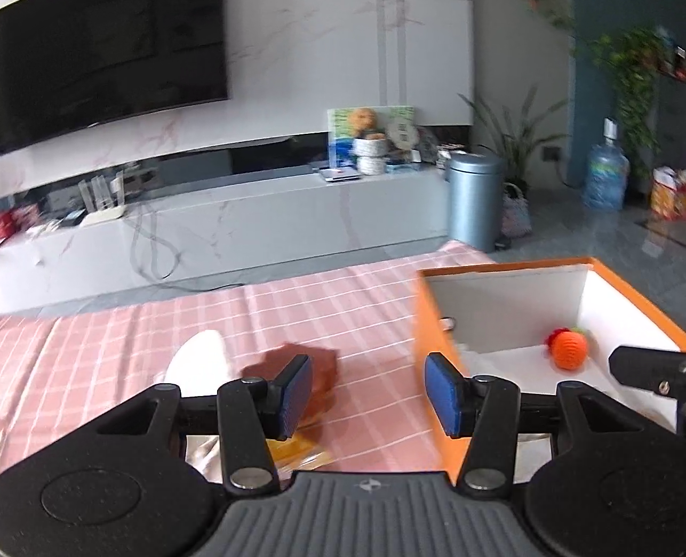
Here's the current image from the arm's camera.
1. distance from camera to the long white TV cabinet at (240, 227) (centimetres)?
roughly 154.4 centimetres
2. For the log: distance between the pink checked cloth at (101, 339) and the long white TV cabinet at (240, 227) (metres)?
roughly 1.083 metres
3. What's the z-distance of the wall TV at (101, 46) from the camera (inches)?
roughly 47.1 inches
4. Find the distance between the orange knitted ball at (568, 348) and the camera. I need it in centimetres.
roughly 37.4 centimetres
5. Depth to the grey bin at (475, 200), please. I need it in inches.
roughly 60.5 inches
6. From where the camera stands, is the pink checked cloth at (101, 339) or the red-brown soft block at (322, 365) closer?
the red-brown soft block
